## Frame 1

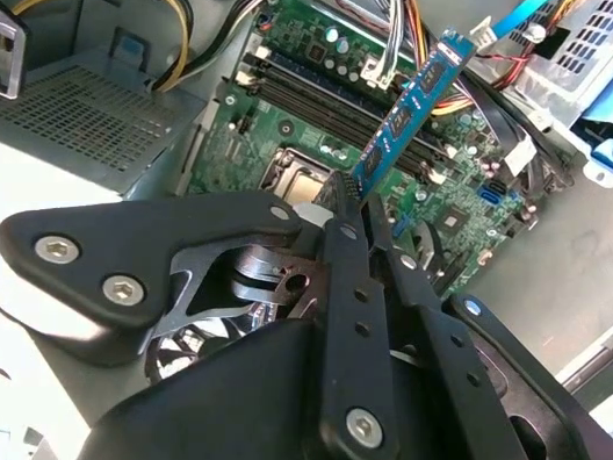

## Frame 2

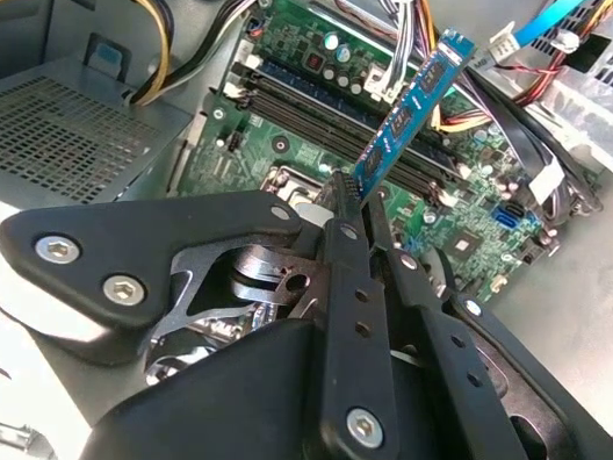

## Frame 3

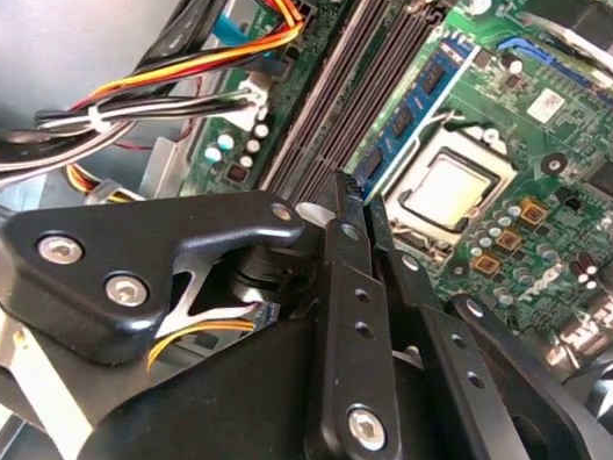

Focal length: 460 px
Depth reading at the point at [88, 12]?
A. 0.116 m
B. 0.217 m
B. 0.217 m
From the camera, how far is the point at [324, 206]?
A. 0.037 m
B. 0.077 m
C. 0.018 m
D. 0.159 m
D. 0.159 m
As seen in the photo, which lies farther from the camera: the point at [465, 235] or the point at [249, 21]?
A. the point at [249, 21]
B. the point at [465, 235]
B. the point at [465, 235]
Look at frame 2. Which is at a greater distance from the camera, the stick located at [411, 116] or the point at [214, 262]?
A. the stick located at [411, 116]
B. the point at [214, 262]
A. the stick located at [411, 116]
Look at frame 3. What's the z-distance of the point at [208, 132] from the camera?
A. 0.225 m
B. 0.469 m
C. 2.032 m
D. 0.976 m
A. 0.225 m
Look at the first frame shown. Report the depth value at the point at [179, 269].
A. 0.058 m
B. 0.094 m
B. 0.094 m
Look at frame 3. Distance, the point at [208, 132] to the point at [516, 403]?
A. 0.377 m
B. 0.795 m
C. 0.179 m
C. 0.179 m
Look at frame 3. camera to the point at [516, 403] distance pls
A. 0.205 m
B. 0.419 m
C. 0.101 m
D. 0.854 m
C. 0.101 m
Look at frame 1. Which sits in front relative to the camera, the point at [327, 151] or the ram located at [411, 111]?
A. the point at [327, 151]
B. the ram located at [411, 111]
B. the ram located at [411, 111]
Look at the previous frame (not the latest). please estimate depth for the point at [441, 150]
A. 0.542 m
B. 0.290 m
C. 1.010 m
B. 0.290 m
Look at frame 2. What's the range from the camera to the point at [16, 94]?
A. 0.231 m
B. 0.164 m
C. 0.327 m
A. 0.231 m
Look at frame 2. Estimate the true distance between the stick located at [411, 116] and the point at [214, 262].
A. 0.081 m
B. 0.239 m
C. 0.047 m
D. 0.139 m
A. 0.081 m
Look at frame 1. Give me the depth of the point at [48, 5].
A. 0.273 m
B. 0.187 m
A. 0.273 m
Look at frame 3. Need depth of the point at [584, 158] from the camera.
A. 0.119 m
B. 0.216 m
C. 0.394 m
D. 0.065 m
B. 0.216 m
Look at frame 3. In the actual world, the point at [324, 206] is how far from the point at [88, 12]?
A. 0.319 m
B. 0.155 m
B. 0.155 m
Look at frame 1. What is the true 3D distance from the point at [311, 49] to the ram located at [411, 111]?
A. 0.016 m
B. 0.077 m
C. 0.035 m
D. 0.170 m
D. 0.170 m
